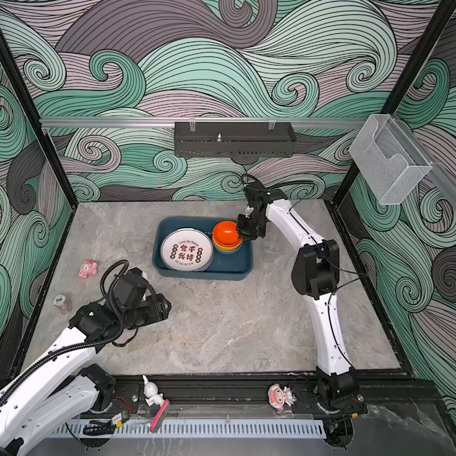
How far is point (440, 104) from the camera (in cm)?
77.2
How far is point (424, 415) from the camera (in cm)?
70.6
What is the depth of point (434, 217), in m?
0.789
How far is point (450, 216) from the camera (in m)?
0.741
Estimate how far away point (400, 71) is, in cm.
86.7
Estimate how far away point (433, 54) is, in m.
0.802
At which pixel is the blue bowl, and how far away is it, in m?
(219, 250), 1.030 m
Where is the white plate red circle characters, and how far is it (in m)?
(188, 249), 1.044 m
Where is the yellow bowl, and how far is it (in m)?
(223, 249), 1.030 m
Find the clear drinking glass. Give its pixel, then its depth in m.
(136, 246), 1.053 m
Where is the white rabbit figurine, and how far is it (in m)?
(152, 396), 0.722 m
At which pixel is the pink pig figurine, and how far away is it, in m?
(279, 396), 0.722 m
